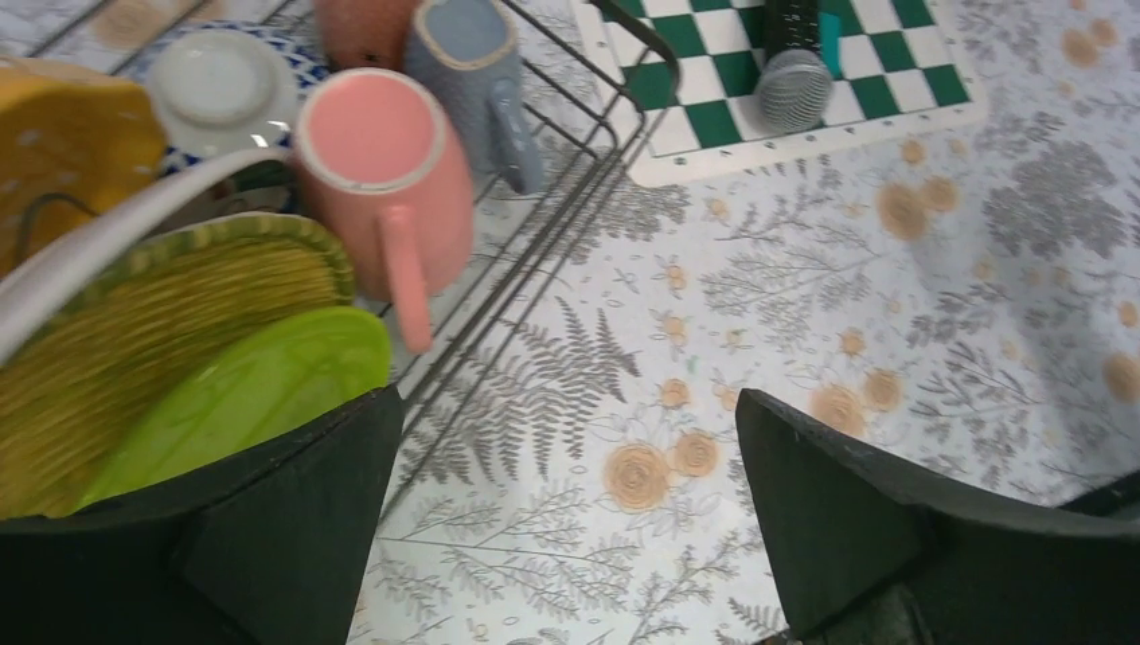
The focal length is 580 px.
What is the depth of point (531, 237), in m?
0.369
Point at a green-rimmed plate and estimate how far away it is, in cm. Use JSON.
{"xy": [174, 303], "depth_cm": 17.4}
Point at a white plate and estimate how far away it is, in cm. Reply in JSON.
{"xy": [123, 227], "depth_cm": 14.9}
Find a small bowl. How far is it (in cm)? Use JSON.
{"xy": [214, 81], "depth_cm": 26.9}
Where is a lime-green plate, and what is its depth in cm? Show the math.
Position in the image: (249, 391)
Endpoints: (106, 464), (385, 326)
Size in the image = √((385 − 106)² + (464 − 326)²) = 311 px
Real size ≈ 11.0 cm
Distance = focal length × real size ÷ size in the image = 580 × 11.0 ÷ 311 = 20.5 cm
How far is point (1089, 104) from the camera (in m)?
0.507
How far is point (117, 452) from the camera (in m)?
0.169
